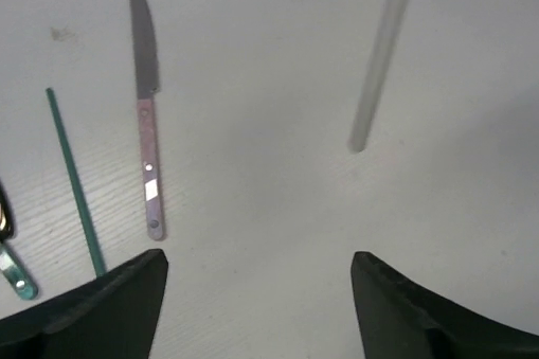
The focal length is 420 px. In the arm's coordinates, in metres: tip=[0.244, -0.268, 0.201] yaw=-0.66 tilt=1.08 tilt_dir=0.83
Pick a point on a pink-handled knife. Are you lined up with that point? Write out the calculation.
Pink-handled knife: at (143, 25)
Spot straight below the gripper: (234, 277)
Error right in the image: about -0.082 m
Error up in the image: about 0.210 m
Image right, in the arm's axes = (cos(yaw), sin(yaw)) = (cos(-0.66), sin(-0.66)) = (0.790, -0.613)
Image up, in the arm's axes = (-sin(yaw), cos(yaw)) = (0.613, 0.790)
Move = error right * image right + error up * image up = -0.082 * (0.790, -0.613) + 0.210 * (0.613, 0.790) = (0.064, 0.216) m
New position = tip + move = (0.244, -0.268) + (0.064, 0.216) = (0.308, -0.052) m
Length of the move = sqrt(0.064^2 + 0.216^2) = 0.225 m
Lined up (within 0.02 m)? 0.225 >= 0.02, so no
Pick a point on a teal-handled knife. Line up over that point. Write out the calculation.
Teal-handled knife: at (1, 255)
Spot straight below the gripper: (234, 277)
Error right in the image: about -0.173 m
Error up in the image: about 0.015 m
Image right, in the arm's axes = (cos(yaw), sin(yaw)) = (cos(-0.66), sin(-0.66)) = (0.790, -0.613)
Image up, in the arm's axes = (-sin(yaw), cos(yaw)) = (0.613, 0.790)
Move = error right * image right + error up * image up = -0.173 * (0.790, -0.613) + 0.015 * (0.613, 0.790) = (-0.127, 0.118) m
New position = tip + move = (0.244, -0.268) + (-0.127, 0.118) = (0.117, -0.150) m
Length of the move = sqrt((-0.127)^2 + 0.118^2) = 0.173 m
Lined up to begin with (within 0.02 m)? 0.173 >= 0.02, so no
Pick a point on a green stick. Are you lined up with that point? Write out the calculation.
Green stick: at (84, 213)
Spot straight below the gripper: (234, 277)
Error right in the image: about -0.117 m
Error up in the image: about 0.048 m
Image right, in the arm's axes = (cos(yaw), sin(yaw)) = (cos(-0.66), sin(-0.66)) = (0.790, -0.613)
Image up, in the arm's axes = (-sin(yaw), cos(yaw)) = (0.613, 0.790)
Move = error right * image right + error up * image up = -0.117 * (0.790, -0.613) + 0.048 * (0.613, 0.790) = (-0.063, 0.110) m
New position = tip + move = (0.244, -0.268) + (-0.063, 0.110) = (0.181, -0.158) m
Length of the move = sqrt((-0.063)^2 + 0.110^2) = 0.127 m
Lined up (within 0.02 m)? 0.127 >= 0.02, so no
